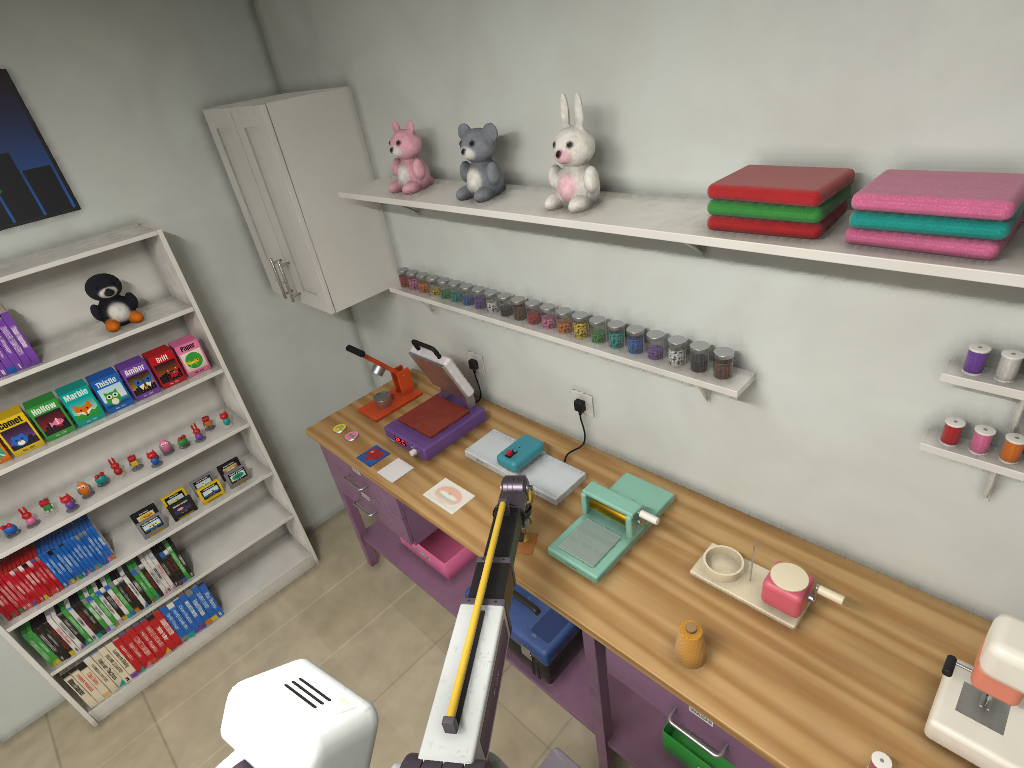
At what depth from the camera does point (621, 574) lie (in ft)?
4.83

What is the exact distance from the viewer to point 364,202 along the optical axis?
2.09 m

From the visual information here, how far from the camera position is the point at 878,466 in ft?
4.10

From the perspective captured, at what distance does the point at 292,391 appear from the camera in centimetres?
266.5

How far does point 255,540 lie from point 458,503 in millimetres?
1221

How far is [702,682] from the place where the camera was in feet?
3.97

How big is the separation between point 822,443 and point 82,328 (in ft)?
7.79

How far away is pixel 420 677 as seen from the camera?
218.8 cm

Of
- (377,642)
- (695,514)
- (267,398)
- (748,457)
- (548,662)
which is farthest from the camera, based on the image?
(267,398)

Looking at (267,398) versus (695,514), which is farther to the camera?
(267,398)

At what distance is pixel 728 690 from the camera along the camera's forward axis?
1189mm

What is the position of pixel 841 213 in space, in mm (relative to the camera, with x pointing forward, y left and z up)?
(999, -582, 301)

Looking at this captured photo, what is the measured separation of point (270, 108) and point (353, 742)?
1.85m

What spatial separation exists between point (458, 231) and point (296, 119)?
629 mm

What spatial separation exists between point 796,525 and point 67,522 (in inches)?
91.38

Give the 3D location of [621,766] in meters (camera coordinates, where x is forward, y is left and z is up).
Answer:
(1.830, -0.354, -1.237)

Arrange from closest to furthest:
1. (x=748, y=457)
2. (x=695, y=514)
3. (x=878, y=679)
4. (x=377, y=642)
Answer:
(x=878, y=679)
(x=748, y=457)
(x=695, y=514)
(x=377, y=642)

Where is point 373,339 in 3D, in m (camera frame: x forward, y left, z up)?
(2.748, 0.672, 0.216)

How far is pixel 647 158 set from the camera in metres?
1.29

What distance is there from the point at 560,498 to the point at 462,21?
1.34m

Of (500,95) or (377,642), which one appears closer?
(500,95)

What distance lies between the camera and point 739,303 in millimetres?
1300

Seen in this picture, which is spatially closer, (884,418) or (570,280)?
(884,418)
